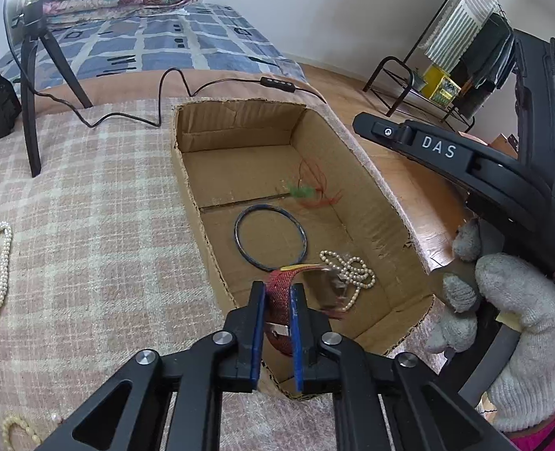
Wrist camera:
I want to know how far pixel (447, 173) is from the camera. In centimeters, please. about 8.6 centimeters
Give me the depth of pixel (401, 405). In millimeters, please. about 50 millimeters
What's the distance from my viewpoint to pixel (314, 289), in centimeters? about 21.5 centimeters
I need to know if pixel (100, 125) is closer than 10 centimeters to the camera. nope
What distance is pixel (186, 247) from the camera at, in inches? about 7.9 inches
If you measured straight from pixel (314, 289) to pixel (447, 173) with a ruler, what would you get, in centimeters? about 15.5 centimeters
